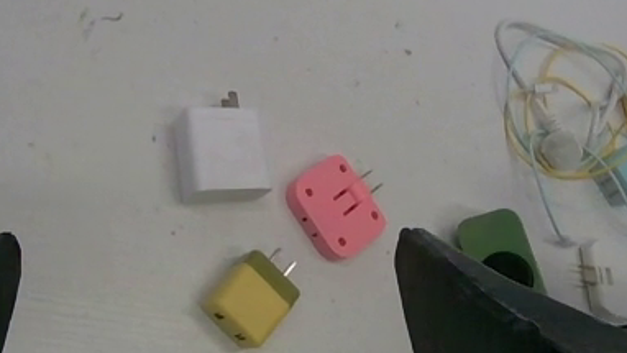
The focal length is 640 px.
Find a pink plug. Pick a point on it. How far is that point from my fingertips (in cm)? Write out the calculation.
Where the fingertips would meet: at (209, 241), depth: about 14.8 cm
Pink plug: at (335, 207), depth: about 43.8 cm
Ahead = object depth - fingertip depth = 43.8 - 14.8 = 29.0 cm
Right of the fingertips: about 7.0 cm
Down from the fingertips: about 2.5 cm
Total distance = sqrt(ahead^2 + right^2 + down^2) = sqrt(29.0^2 + 7.0^2 + 2.5^2) = 29.9 cm
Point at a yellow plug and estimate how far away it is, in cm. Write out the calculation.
Position in the image: (255, 294)
Edges: (224, 330), (278, 270)
Apparent size = sqrt((278 - 224)^2 + (330 - 270)^2) = 81 px
True size: about 4.8 cm
Distance from the camera = focal length * true size / apparent size = 640 * 4.8 / 81 = 37.9 cm
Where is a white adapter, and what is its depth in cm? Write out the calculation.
Position in the image: (222, 161)
Edges: (212, 107), (227, 199)
Apparent size = sqrt((227 - 212)^2 + (199 - 107)^2) = 93 px
True size: about 5.9 cm
Distance from the camera = focal length * true size / apparent size = 640 * 5.9 / 93 = 40.6 cm
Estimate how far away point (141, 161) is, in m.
0.41
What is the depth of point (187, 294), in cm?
39.0
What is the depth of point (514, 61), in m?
0.60
